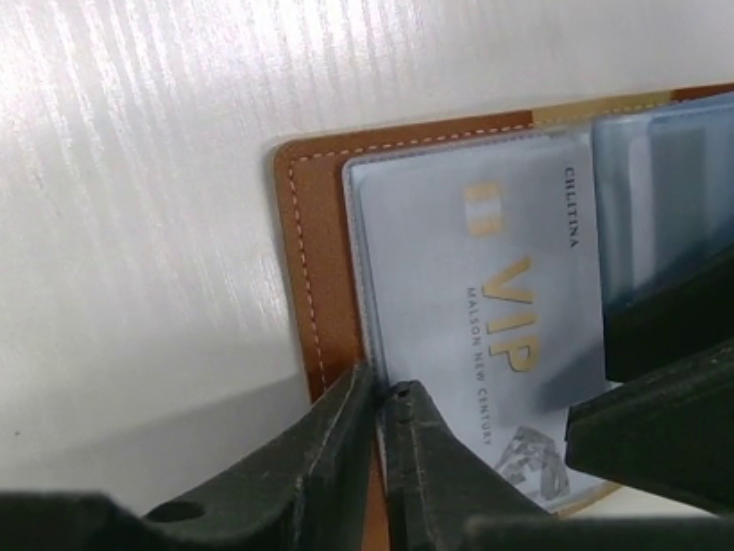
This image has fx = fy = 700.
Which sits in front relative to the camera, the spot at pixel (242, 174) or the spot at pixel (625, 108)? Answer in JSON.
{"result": "spot at pixel (242, 174)"}
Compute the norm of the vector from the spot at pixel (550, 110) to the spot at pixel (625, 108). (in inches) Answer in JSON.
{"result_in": 0.9}
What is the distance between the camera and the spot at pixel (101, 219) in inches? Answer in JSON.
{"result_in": 5.2}
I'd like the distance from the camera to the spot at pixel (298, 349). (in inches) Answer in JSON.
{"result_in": 5.9}
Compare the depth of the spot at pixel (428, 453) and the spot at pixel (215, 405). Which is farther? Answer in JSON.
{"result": "spot at pixel (215, 405)"}
